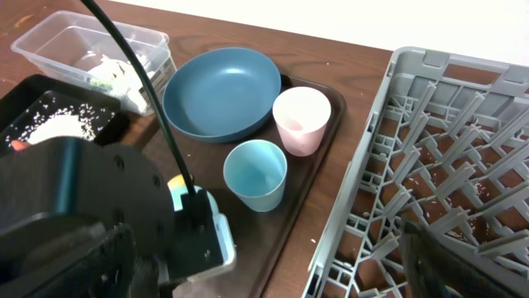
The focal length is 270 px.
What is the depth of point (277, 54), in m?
0.546
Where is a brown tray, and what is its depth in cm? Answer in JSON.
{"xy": [259, 228], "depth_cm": 36.1}
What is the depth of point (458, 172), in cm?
32.3
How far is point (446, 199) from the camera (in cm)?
34.4
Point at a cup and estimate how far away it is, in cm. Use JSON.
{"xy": [302, 104], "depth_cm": 38.0}
